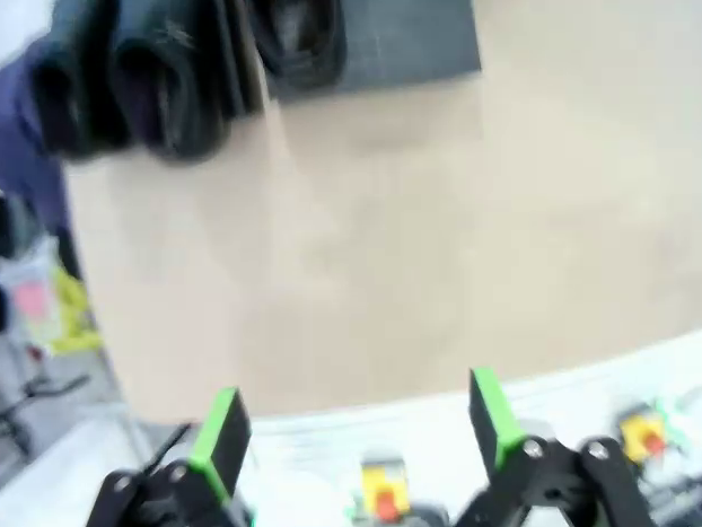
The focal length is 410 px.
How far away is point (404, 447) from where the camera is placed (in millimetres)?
653

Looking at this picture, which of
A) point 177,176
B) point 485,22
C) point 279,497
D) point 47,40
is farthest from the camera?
point 279,497

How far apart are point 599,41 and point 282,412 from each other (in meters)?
0.624

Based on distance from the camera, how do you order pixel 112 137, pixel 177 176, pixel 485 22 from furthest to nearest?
pixel 177 176 → pixel 485 22 → pixel 112 137

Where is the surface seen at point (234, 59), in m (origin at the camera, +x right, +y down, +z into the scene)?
(-0.114, -0.200, 0.357)

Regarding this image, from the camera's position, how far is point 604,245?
43.5 centimetres

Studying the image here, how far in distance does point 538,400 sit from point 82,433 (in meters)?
1.916

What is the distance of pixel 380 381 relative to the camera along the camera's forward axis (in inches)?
19.09

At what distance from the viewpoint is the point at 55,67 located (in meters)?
0.277

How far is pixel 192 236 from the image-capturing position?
46.9 cm

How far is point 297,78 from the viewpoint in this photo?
1.166ft

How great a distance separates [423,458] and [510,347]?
31.2 cm

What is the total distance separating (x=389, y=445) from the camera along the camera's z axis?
0.653m

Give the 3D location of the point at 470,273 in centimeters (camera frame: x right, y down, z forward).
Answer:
(13.6, 1.1, 45.4)

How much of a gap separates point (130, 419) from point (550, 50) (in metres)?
1.975

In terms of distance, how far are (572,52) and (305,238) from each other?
0.395 m

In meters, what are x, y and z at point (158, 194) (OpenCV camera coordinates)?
(-0.236, -0.086, 0.463)

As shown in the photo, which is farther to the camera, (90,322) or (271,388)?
(90,322)

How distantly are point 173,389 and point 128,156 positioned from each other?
0.316 meters

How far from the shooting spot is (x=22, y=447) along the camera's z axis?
169.6 centimetres

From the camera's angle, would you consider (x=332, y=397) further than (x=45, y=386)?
No

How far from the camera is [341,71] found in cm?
36.3

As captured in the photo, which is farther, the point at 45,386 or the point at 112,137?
the point at 45,386
